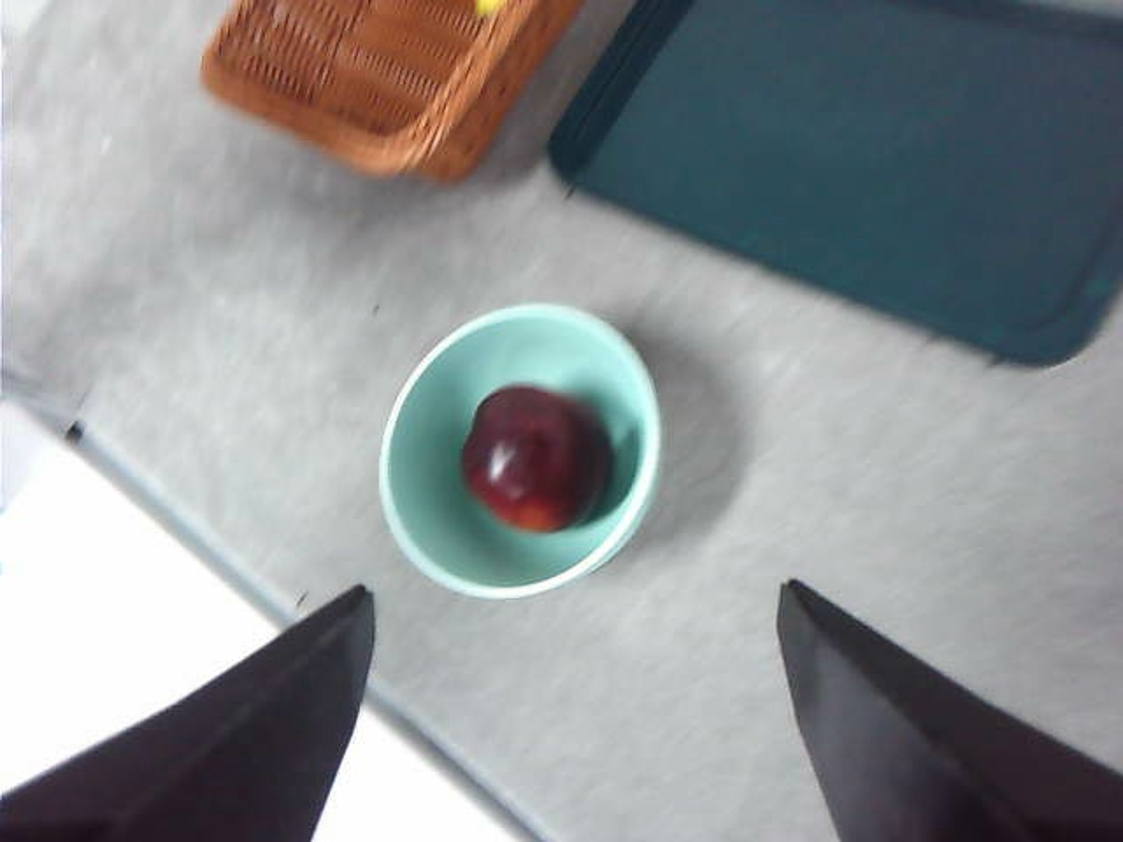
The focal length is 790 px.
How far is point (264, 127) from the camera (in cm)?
51.1
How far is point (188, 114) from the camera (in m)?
0.54
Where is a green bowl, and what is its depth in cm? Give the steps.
Pixel: (551, 346)
Edge pixels: (520, 306), (520, 595)
Apparent size = 595 - 306 = 289 px
Real size ~ 12.4 cm
Distance from the camera = focal length * real size / apparent size = 790 * 12.4 / 289 = 33.9 cm
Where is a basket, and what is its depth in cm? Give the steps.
Pixel: (399, 86)
Edge pixels: (211, 90), (520, 90)
Apparent size = 520 - 211 = 309 px
Real size ~ 17.4 cm
Distance from the camera = focal length * real size / apparent size = 790 * 17.4 / 309 = 44.5 cm
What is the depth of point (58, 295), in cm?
53.0
